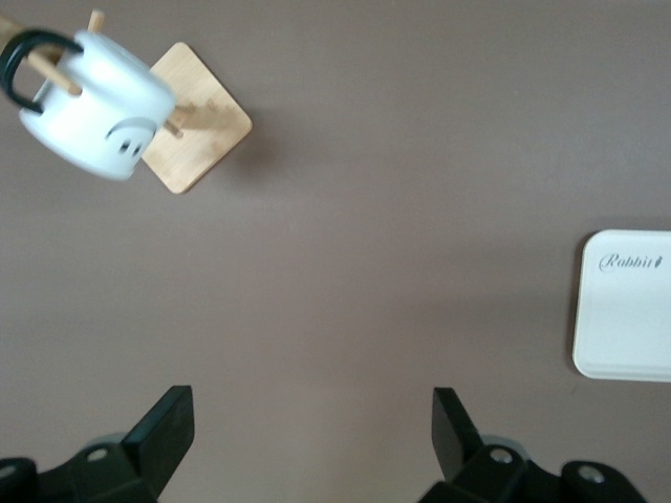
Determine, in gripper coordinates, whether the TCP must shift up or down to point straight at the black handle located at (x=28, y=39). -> Up
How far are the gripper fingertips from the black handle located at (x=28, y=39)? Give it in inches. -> About 12.6in
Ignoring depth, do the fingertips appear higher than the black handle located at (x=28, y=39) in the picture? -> No
